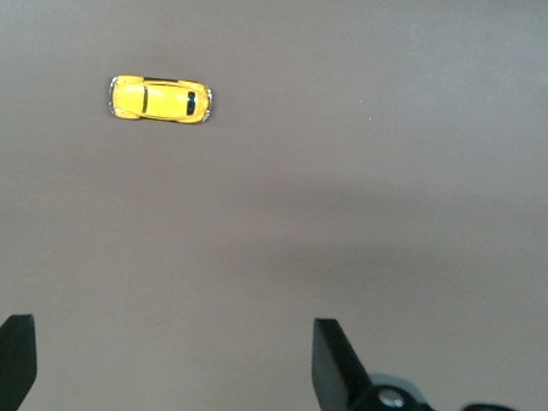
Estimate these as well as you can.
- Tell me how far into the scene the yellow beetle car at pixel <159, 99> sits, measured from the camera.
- 50.7 centimetres
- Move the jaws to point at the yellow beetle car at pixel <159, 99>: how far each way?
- left: 3.9 centimetres, then up: 8.1 centimetres
